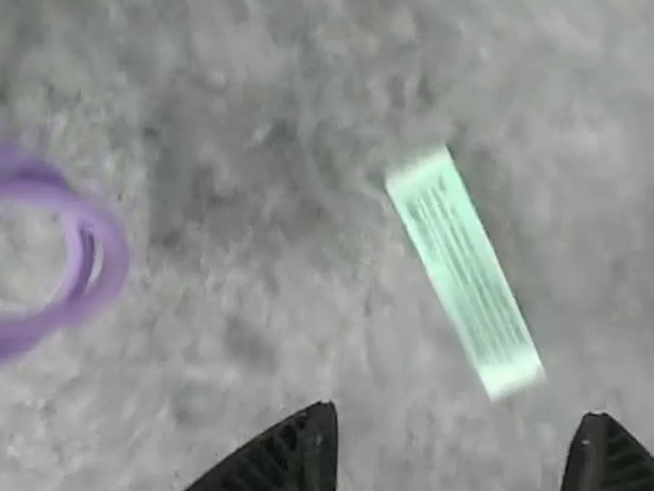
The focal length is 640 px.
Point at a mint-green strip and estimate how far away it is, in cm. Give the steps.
Pixel: (465, 275)
Edge pixels: (414, 163), (517, 390)
Size in the image = sqrt((517 - 414)**2 + (390 - 163)**2) = 249 px
Real size ~ 6.8 cm
Depth = focal length * real size / size in the image = 640 * 6.8 / 249 = 17.5 cm
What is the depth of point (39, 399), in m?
0.181
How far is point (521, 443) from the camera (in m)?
0.184
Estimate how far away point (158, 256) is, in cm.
16.4
